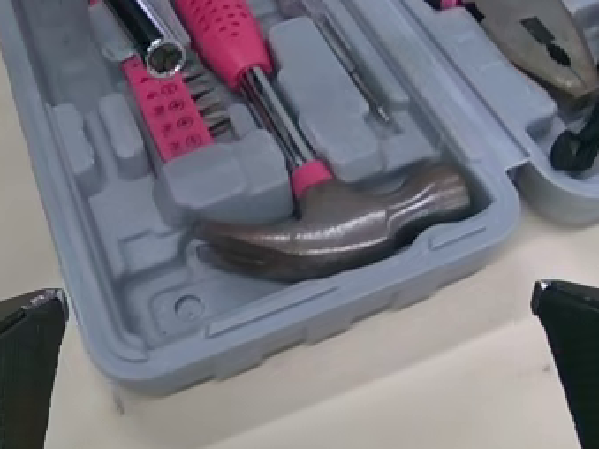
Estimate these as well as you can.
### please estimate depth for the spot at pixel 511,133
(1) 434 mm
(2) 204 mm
2

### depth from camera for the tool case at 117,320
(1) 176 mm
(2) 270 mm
1

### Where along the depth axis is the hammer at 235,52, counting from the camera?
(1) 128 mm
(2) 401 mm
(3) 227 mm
3

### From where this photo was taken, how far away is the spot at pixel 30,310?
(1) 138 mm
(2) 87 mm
2

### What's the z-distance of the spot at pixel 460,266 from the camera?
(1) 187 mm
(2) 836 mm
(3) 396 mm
1

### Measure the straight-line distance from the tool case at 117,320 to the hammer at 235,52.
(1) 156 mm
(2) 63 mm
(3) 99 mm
3

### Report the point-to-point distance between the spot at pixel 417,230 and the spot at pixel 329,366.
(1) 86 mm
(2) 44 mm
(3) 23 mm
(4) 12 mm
2

